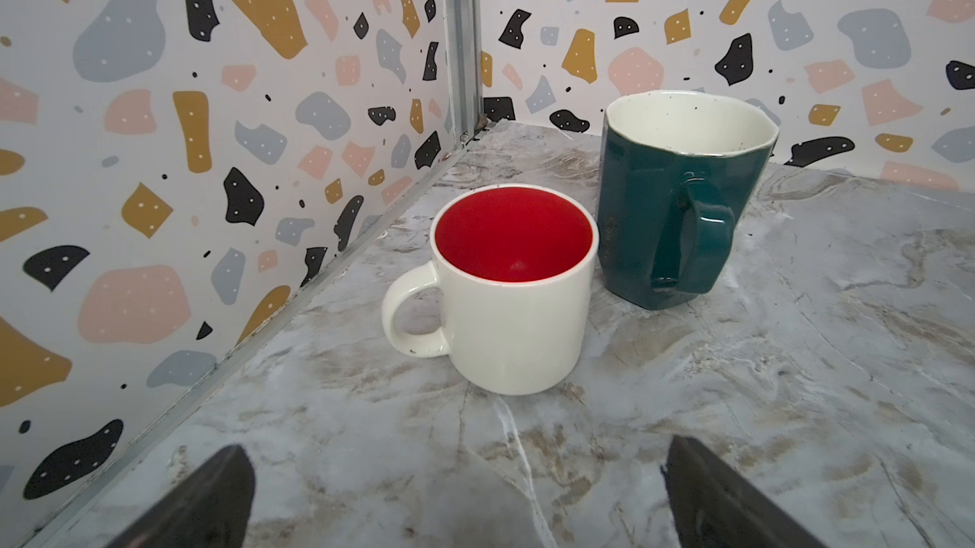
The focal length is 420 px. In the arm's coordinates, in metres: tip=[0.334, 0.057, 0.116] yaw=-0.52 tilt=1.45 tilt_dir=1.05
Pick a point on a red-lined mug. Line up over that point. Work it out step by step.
Red-lined mug: at (513, 236)
Spot straight below the gripper: below the image
Error right in the image: about 0.029 m
Error up in the image: about 0.155 m
Image right, in the arm's axes = (cos(yaw), sin(yaw)) = (cos(-0.52), sin(-0.52)) = (0.868, -0.497)
Image up, in the arm's axes = (-sin(yaw), cos(yaw)) = (0.497, 0.868)
Move = error right * image right + error up * image up = 0.029 * (0.868, -0.497) + 0.155 * (0.497, 0.868) = (0.102, 0.120) m
Target = tip + move = (0.334, 0.057) + (0.102, 0.120) = (0.436, 0.177) m
Distance to move = sqrt(0.102^2 + 0.120^2) = 0.157 m
Lined up before moving (within 0.02 m)? 0.157 >= 0.02, so no
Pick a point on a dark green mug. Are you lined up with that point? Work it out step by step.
Dark green mug: at (657, 223)
Spot straight below the gripper: below the image
Error right in the image: about 0.103 m
Error up in the image: about 0.133 m
Image right, in the arm's axes = (cos(yaw), sin(yaw)) = (cos(-0.52), sin(-0.52)) = (0.868, -0.497)
Image up, in the arm's axes = (-sin(yaw), cos(yaw)) = (0.497, 0.868)
Move = error right * image right + error up * image up = 0.103 * (0.868, -0.497) + 0.133 * (0.497, 0.868) = (0.156, 0.064) m
Target = tip + move = (0.334, 0.057) + (0.156, 0.064) = (0.490, 0.121) m
Distance to move = sqrt(0.156^2 + 0.064^2) = 0.169 m
Lined up (within 0.02 m)? 0.169 >= 0.02, so no
